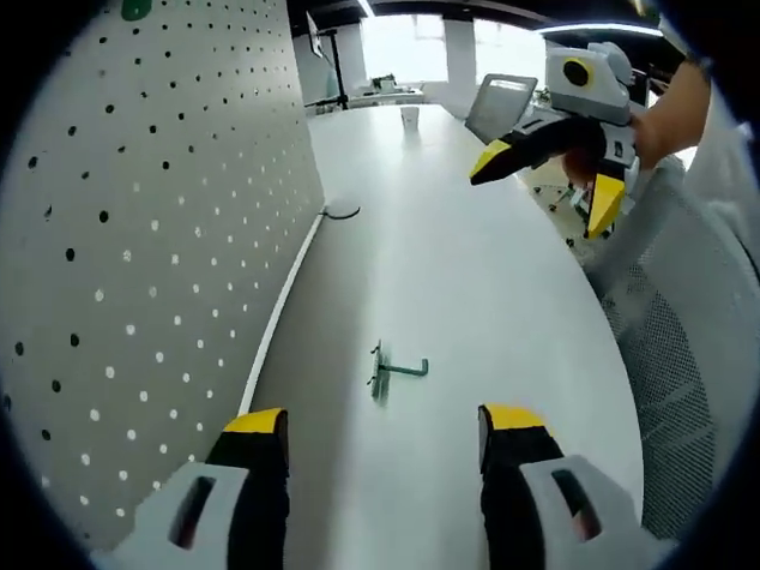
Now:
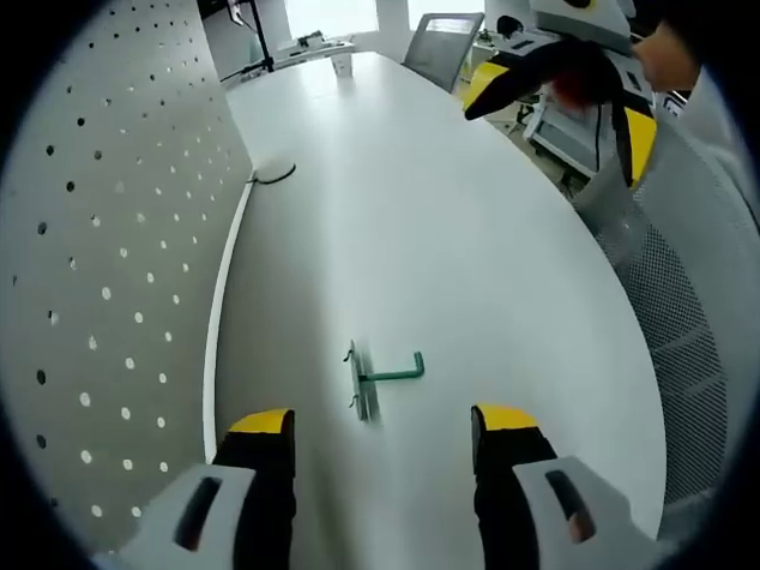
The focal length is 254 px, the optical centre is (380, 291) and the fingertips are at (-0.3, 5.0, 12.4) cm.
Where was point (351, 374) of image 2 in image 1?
[374, 362]
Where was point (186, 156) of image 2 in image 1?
[262, 171]
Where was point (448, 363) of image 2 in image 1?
[448, 370]
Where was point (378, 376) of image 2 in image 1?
[393, 368]
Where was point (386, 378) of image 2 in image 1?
[399, 371]
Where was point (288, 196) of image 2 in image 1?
[351, 232]
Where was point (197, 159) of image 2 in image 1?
[271, 177]
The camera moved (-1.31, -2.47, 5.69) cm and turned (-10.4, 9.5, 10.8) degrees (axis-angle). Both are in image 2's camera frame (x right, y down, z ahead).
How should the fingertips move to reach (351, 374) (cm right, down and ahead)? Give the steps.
Match in image 1: (374, 362)
Lens distortion: small
Without the rotation = (374, 362) rotated by (10.4, -9.5, -10.8) degrees = (341, 319)
Shift in y = 319 - 374 = -55 px
Pixels from centre = 319 - 291 = 28 px
Depth = (focal length · move down - pixels from centre · move ahead) / shift = (254 · (-2.47) - 28 · 5.69) / (-55) = (-627.38 - 159.32) / (-55) = -786.7 / (-55) = 14.3 cm
Right of the camera = (x - centre x) · depth / focal length = (351 - 380) · 14.3 / 254 = -1.6 cm
Down from the camera = (y - centre y) · depth / focal length = (374 - 291) · 14.3 / 254 = 4.7 cm
Offset = (right, down, depth) - fingertips = (-1.6, 4.7, 14.3) - (-0.3, 5.0, 12.4) = (-1.3, -0.3, 1.9) cm
Between the fingers? no
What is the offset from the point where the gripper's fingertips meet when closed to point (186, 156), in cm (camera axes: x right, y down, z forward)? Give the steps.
Match in image 1: (262, 171)
Lens distortion: too large to triangulate
Depth ≈ 13.2 cm
Right of the camera ≈ -15.1 cm
Down from the camera ≈ -10.5 cm
Offset = (right, down, depth) - fingertips = (-15.1, -10.5, 13.2) - (-0.3, 5.0, 12.4) = (-14.8, -15.5, 0.8) cm
Between the fingers? no
